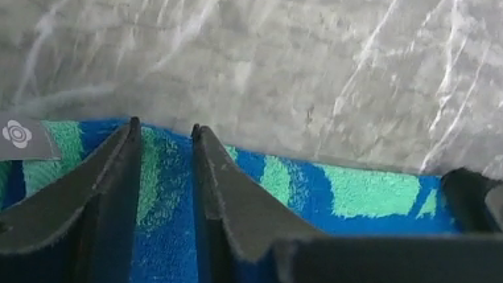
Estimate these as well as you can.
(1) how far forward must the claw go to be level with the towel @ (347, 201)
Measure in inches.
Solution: 0.5 inches
